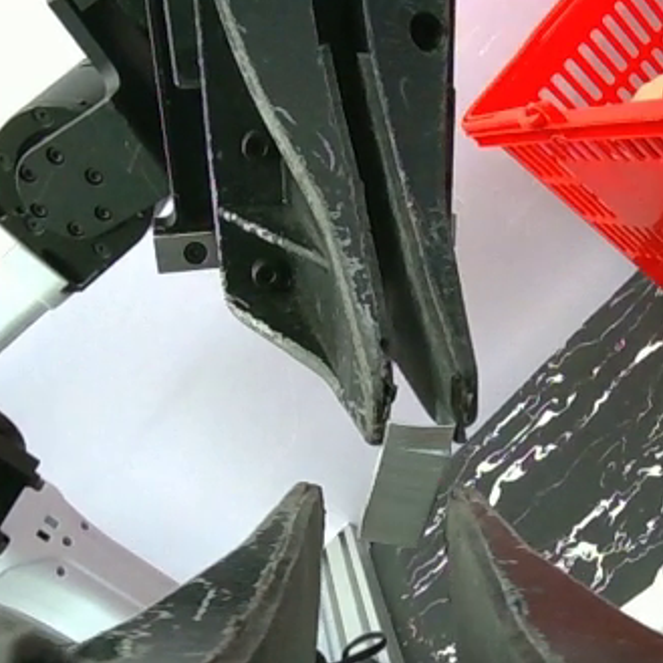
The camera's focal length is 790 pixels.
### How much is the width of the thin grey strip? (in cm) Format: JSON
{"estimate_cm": 1.2}

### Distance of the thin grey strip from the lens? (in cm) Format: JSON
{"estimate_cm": 13.7}

